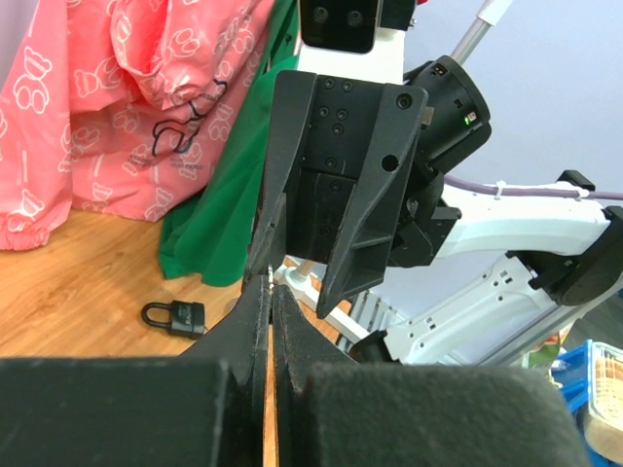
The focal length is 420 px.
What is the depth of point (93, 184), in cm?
66.8
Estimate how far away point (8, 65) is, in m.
0.702
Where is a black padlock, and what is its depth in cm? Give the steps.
Location: (187, 313)
Opposite edges: (141, 316), (203, 321)
Size in the image = √((203 - 141)² + (321 - 316)²) = 62 px
Physical size ≈ 8.7 cm
Depth = focal length · physical size / size in the image = 420 · 8.7 / 62 = 58.9 cm
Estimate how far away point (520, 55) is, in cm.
62.8
